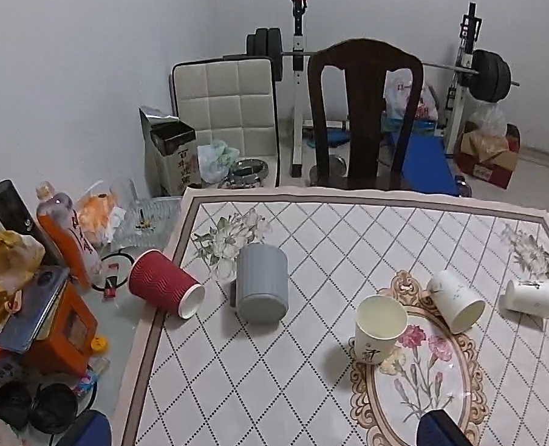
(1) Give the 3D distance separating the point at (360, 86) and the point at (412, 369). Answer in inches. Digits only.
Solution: 41.1
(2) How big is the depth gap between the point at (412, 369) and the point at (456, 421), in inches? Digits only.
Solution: 2.7
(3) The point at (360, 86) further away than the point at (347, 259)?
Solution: Yes.
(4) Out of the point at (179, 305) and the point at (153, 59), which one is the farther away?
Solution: point at (153, 59)
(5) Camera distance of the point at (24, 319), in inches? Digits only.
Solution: 17.3
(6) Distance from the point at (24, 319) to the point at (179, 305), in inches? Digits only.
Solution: 9.5
